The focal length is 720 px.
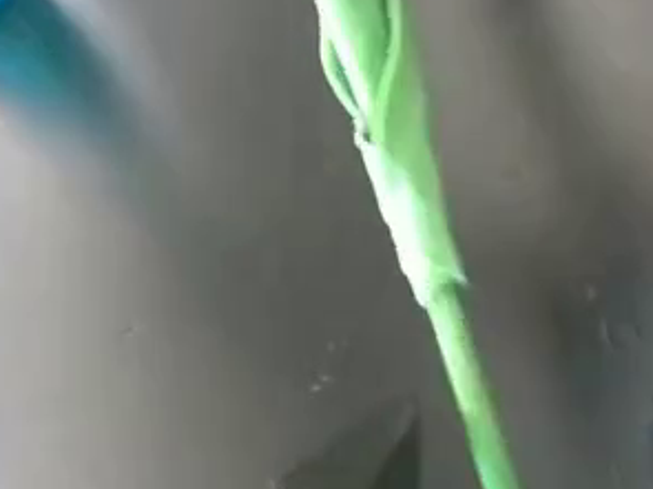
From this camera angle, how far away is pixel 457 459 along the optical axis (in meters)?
0.197

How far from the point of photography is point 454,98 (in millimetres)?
253

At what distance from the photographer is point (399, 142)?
10.6cm

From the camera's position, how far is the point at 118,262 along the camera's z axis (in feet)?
0.930

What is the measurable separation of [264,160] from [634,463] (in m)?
0.168

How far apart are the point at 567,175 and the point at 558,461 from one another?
0.297ft

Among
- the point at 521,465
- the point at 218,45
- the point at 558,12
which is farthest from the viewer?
the point at 218,45

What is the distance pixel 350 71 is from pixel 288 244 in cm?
14.8

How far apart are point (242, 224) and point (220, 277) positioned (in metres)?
0.021

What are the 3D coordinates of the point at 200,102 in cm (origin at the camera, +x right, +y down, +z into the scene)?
(-4.7, -5.5, 30.2)

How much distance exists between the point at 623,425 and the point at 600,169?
0.270ft

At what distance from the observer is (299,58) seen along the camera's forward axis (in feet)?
0.953

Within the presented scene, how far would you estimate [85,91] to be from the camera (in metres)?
0.333

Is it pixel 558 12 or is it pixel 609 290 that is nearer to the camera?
pixel 609 290

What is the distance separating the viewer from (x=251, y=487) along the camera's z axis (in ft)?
0.725

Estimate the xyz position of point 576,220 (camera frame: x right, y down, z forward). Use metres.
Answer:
(0.077, -0.008, 0.213)

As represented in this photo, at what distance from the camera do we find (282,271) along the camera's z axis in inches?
9.88

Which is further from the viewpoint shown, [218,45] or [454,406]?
[218,45]

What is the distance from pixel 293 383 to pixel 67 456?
0.273 feet

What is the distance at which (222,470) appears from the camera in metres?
0.228

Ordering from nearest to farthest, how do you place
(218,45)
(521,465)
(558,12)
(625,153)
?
(521,465), (625,153), (558,12), (218,45)

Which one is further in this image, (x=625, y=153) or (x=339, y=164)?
(x=339, y=164)

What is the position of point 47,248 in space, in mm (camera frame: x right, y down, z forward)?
(-104, 3, 301)
